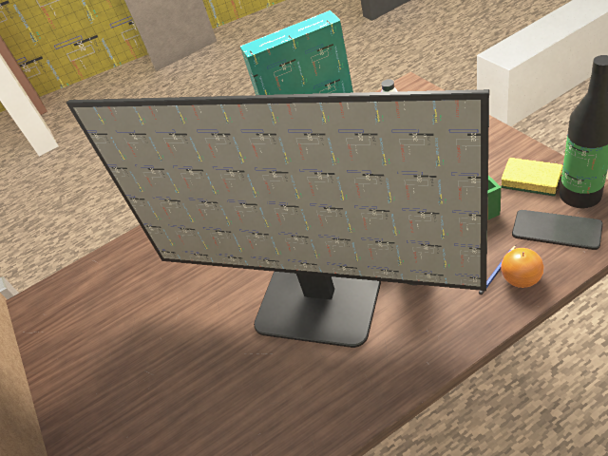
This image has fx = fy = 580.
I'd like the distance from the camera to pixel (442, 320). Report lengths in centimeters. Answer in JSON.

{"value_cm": 101.5}

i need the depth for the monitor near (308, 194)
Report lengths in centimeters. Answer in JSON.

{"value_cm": 87.0}

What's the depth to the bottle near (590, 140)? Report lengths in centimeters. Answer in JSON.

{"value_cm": 100.3}

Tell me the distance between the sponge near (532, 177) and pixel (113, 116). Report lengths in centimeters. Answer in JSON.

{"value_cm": 80.8}

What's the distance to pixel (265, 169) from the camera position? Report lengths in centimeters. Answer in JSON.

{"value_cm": 85.5}

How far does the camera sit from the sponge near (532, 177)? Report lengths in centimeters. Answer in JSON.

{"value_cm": 116.5}

